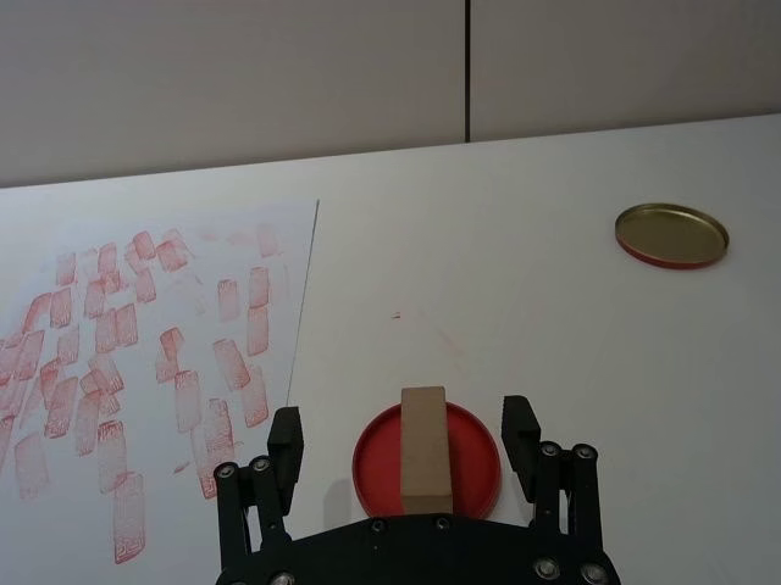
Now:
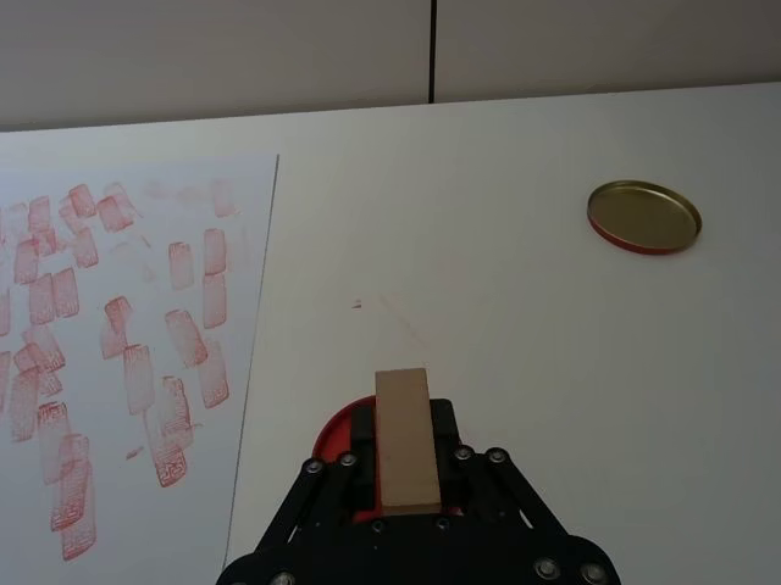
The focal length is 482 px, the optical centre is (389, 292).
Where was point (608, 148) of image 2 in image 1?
[633, 175]
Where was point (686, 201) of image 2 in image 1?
[713, 220]
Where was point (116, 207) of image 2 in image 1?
[173, 250]
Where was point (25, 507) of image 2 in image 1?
[84, 515]
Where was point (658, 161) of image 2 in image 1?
[685, 185]
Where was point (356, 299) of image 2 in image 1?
[389, 324]
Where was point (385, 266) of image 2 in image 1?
[415, 293]
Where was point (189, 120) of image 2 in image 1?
[239, 173]
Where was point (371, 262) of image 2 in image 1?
[403, 290]
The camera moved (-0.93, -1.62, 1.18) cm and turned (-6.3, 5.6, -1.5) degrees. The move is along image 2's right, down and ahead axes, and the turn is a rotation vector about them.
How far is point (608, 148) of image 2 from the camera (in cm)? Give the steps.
Match in image 1: (633, 175)
Lens distortion: small
Corrected for the turn = (633, 175) rotated by (6.3, -5.6, 1.5) degrees = (587, 129)
Parallax in x = 587 − 608 = -21 px
Pixels from centre = 587 − 389 = 198 px
Depth = (focal length × move right − pixels from centre × move ahead) / parallax = (482 × (-0.93) − 198 × 1.18) / (-21) = (-448.26 − 233.64) / (-21) = -681.9 / (-21) = 32.5 cm
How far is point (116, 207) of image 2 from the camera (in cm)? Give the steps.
Match in image 1: (173, 250)
Lens distortion: small
Corrected for the turn = (173, 250) rotated by (6.3, -5.6, 1.5) degrees = (111, 186)
Parallax in y = 186 − 207 = -21 px
Pixels from centre = 186 − 292 = -106 px
Depth = (focal length × move down − pixels from centre × move ahead) / parallax = (482 × (-1.62) − (-106) × 1.18) / (-21) = (-780.84 − (-125.08)) / (-21) = -655.76 / (-21) = 31.2 cm
